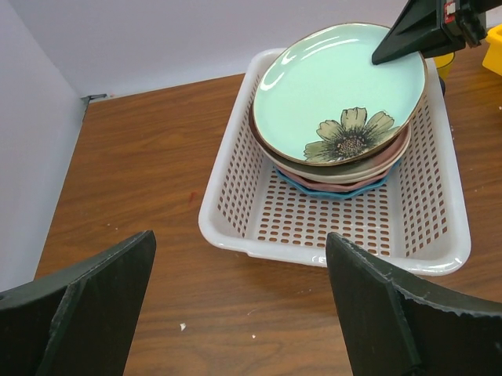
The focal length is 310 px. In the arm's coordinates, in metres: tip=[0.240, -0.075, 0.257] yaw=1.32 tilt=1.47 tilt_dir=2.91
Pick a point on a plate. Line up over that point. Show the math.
Plate: at (328, 107)
Spot straight below the gripper: (280, 338)
Offset right in the picture: about 0.082 m
Offset up in the picture: about 0.243 m
Picture right, in the arm's axes = (cos(yaw), sin(yaw)) = (cos(1.32), sin(1.32)) = (0.248, 0.969)
Picture up, in the arm's axes = (-sin(yaw), cos(yaw)) = (-0.969, 0.248)
Move = offset right * picture right + offset up * picture up = 0.082 * (0.248, 0.969) + 0.243 * (-0.969, 0.248) = (-0.215, 0.140) m
Target = tip + move = (0.240, -0.075) + (-0.215, 0.140) = (0.025, 0.065) m
Distance to move = sqrt((-0.215)^2 + 0.140^2) = 0.257 m
Lined up before the move (within 0.02 m)? 0.257 >= 0.02, so no
